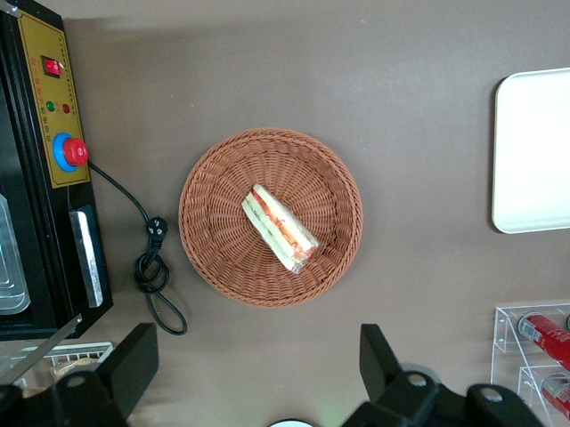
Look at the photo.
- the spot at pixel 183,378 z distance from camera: 67.5cm
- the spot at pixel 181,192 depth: 59.5cm
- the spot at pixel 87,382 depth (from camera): 10.3cm
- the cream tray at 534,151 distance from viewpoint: 57.7cm
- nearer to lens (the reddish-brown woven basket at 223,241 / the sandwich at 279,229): The sandwich
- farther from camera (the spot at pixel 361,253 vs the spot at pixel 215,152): The spot at pixel 361,253
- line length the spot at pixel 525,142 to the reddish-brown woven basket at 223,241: 53.6cm
